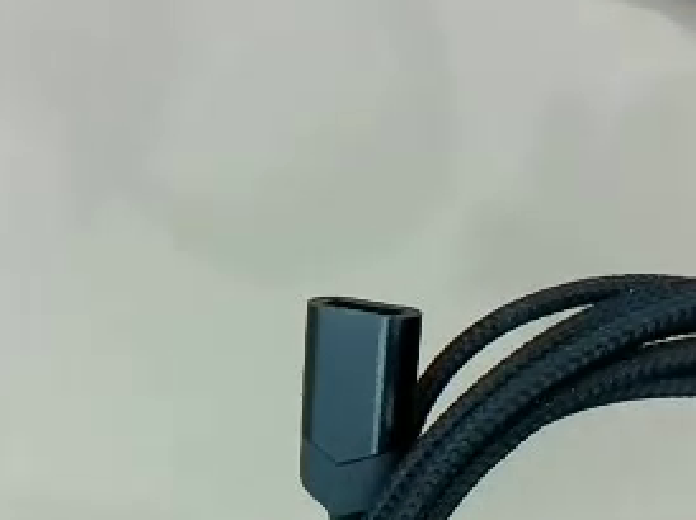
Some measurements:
Query: What distance separates the spot at pixel [295, 483] from the camera, in meters? Round it.
Result: 0.32 m
Query: The spot at pixel [643, 480] is how far from the spot at pixel [610, 115], in meters? Round it.
Result: 0.13 m
Query: Measure the spot at pixel [621, 437] to the spot at pixel [565, 427], straight line. Report lengths in meters. Round it.
Result: 0.02 m
Query: What's the distance to the spot at pixel [565, 427] from the camera position, in meters? Round it.
Result: 0.32 m
Query: Depth estimate for the spot at pixel [374, 158], please. Report lengths in meters. Round it.
Result: 0.31 m
Query: Depth reading at the spot at pixel [610, 115], in meters? Round it.
Result: 0.31 m
Query: please estimate depth for the spot at pixel [643, 480]
Report lengths in meters. Round it.
Result: 0.32 m
Query: Compute the depth of the spot at pixel [621, 437] in camera coordinates. Report lengths in meters. Round it.
Result: 0.32 m
